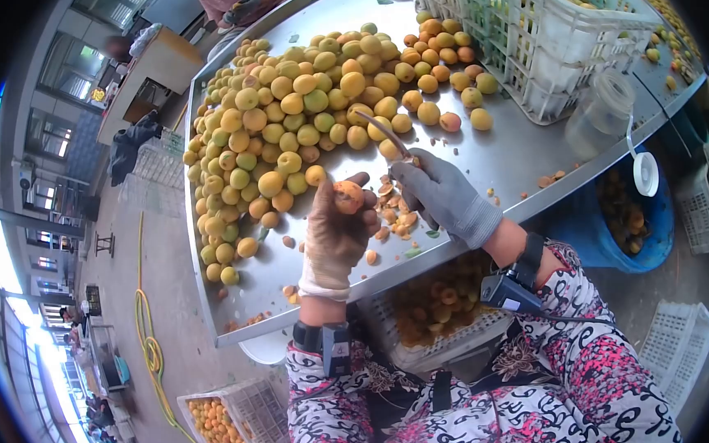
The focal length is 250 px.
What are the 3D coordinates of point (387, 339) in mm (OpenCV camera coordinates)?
(77, 274, 537)

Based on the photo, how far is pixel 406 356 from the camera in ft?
1.760

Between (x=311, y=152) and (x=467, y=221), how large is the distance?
1.134ft

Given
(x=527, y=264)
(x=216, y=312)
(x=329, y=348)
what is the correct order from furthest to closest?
(x=216, y=312)
(x=329, y=348)
(x=527, y=264)

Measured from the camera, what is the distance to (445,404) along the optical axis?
1.016ft

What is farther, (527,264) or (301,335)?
(301,335)

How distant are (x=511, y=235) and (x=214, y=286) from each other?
0.603m

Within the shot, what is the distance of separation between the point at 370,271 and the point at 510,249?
0.812 feet

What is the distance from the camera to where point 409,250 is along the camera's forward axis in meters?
0.402

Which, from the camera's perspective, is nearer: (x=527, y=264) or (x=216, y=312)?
(x=527, y=264)

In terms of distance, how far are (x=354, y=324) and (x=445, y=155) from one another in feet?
1.218

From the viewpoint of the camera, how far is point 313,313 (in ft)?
0.995

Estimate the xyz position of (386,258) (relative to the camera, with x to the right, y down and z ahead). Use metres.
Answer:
(0.054, 0.062, 0.421)

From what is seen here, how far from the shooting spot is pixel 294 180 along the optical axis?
0.475 metres

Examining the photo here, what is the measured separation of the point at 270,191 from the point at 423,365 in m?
0.479

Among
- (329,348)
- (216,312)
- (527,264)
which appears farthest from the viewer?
(216,312)

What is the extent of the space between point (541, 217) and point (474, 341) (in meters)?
0.349

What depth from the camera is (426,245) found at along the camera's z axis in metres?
0.395

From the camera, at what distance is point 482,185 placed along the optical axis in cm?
37.7

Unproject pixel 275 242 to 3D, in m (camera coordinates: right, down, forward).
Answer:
(-0.169, 0.045, 0.521)

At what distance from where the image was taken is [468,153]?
399 mm

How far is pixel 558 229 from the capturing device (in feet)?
1.624
